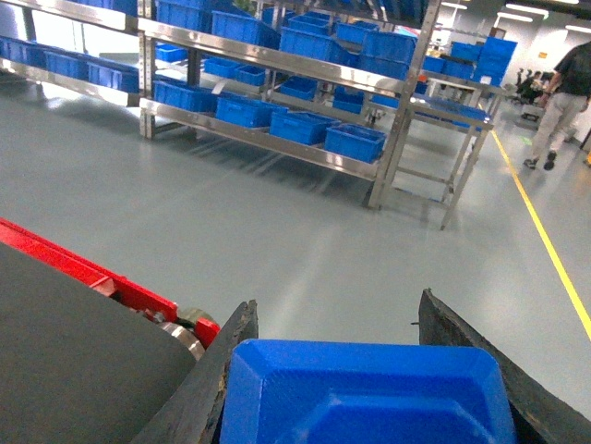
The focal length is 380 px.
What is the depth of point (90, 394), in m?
0.342
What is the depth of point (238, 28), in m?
2.378
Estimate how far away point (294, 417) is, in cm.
5.7
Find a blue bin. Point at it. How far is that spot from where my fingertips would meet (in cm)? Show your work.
Where the fingertips would meet: pixel (336, 315), depth ≈ 10.0 cm
Blue bin: pixel (294, 390), depth ≈ 5.9 cm
Forward = object depth − fingertip depth = 5.9 − 10.0 = -4.1 cm
Right of the fingertips ≈ -1.0 cm
Down from the fingertips ≈ 0.3 cm
Total distance = √(forward² + right² + down²) = √((-4.1)² + (-1.0)² + 0.3²) = 4.2 cm
